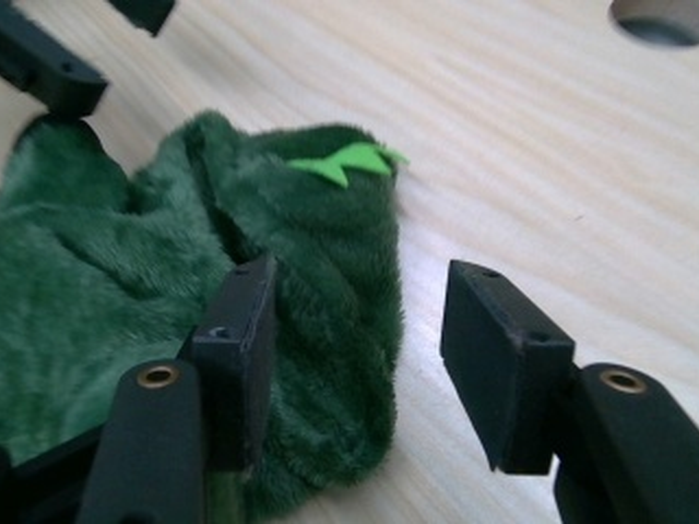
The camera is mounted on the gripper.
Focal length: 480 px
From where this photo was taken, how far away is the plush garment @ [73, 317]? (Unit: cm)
~12.3 cm
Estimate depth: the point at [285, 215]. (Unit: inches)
~5.6 in
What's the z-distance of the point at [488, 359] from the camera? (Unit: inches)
~3.2 in
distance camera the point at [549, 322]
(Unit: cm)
~7.7 cm
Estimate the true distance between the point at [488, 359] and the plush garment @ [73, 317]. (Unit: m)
~0.107 m
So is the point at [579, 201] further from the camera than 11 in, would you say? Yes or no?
No
